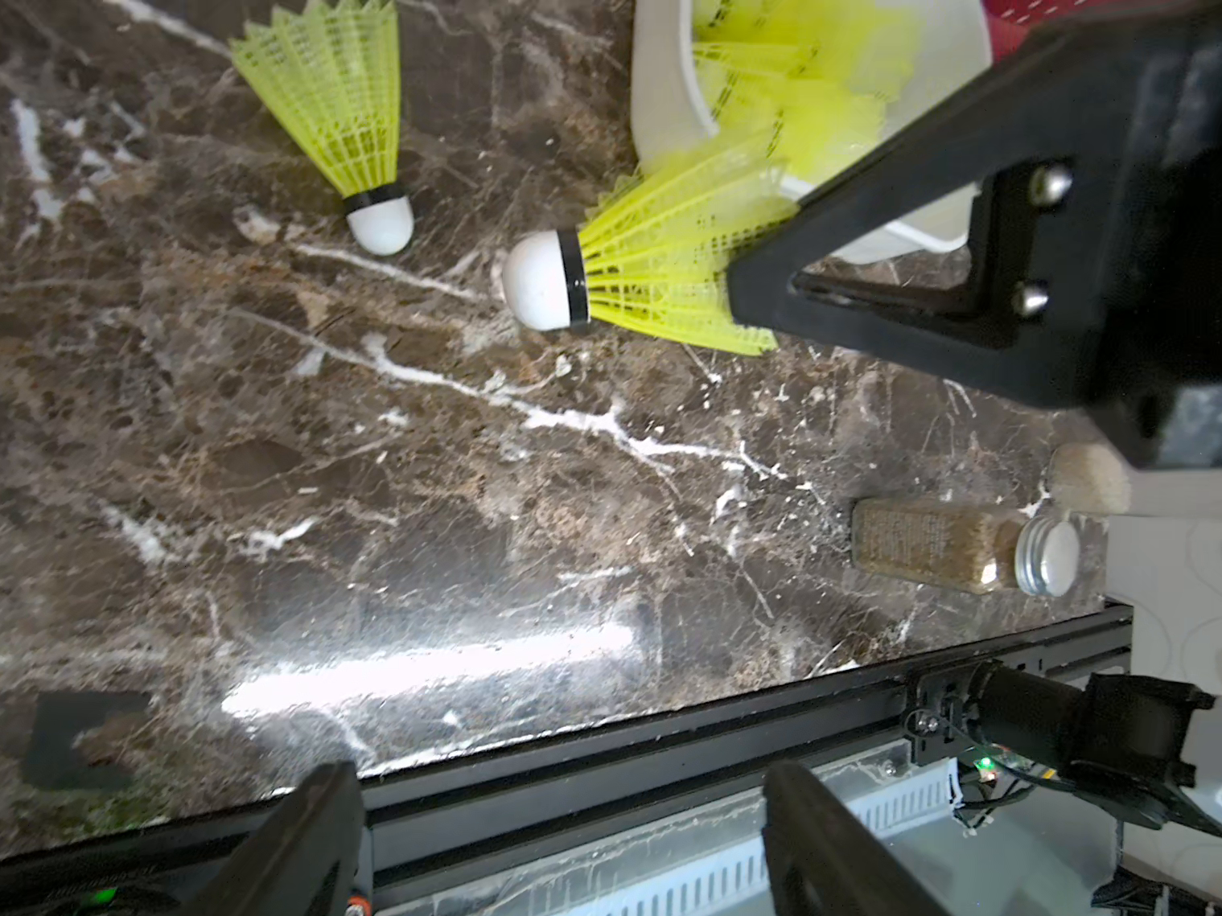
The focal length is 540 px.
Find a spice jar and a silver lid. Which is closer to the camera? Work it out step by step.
Spice jar: at (960, 548), depth ≈ 33.3 cm
Silver lid: at (1046, 540), depth ≈ 30.2 cm
Depths: 30.2 < 33.3
Answer: silver lid
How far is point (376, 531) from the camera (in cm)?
25.4
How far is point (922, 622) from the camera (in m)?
0.445
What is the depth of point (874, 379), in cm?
40.6
